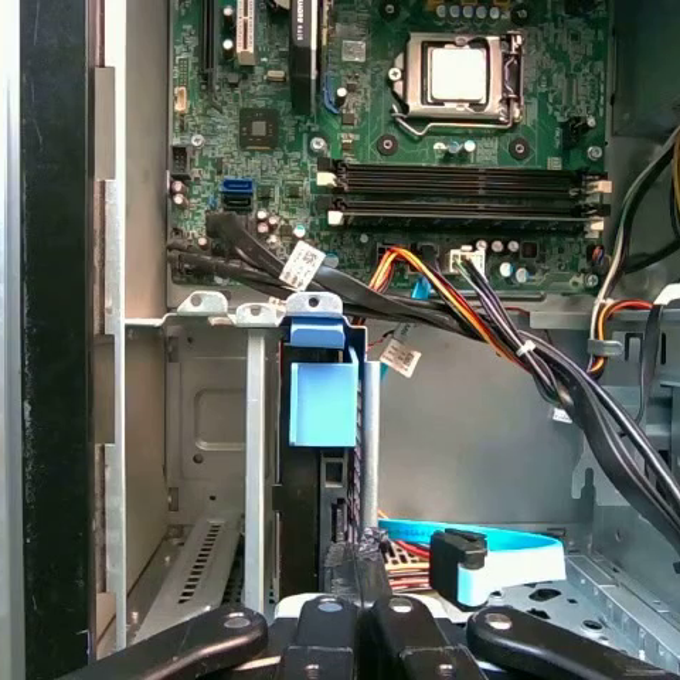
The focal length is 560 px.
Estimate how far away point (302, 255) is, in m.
0.238
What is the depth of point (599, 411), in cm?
23.5
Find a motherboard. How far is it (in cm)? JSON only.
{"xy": [359, 126], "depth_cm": 30.8}
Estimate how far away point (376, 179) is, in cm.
30.3
